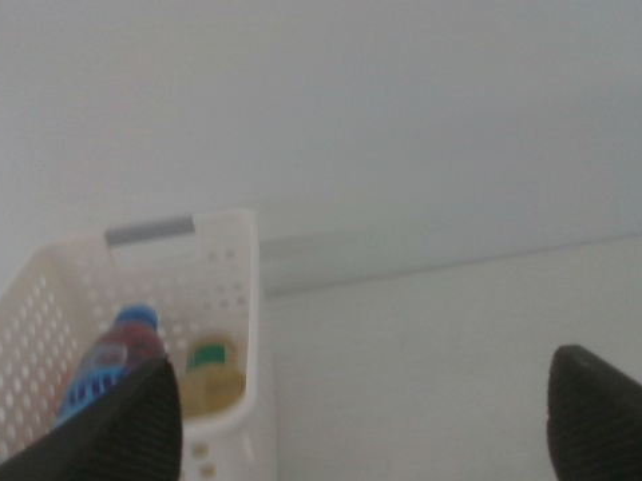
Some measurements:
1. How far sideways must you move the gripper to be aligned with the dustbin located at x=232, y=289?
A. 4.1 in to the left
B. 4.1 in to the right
A
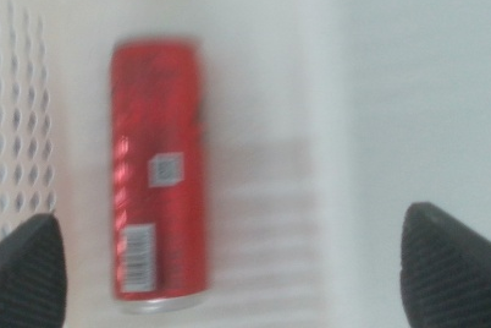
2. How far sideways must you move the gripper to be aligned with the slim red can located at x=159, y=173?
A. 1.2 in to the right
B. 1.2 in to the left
B
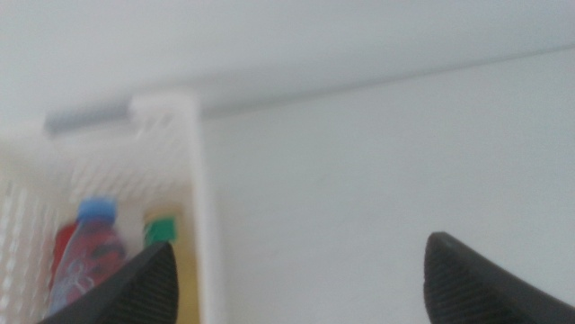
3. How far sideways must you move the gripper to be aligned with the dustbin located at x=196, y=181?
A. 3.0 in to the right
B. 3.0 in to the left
B
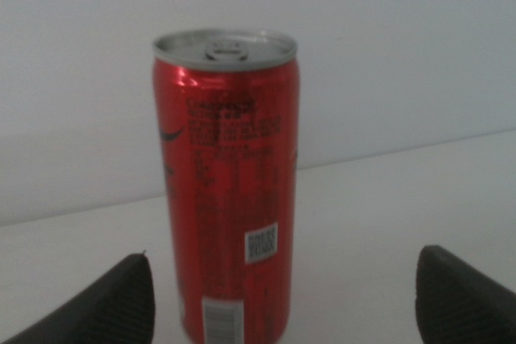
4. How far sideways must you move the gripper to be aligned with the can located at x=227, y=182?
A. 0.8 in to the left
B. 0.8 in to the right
A
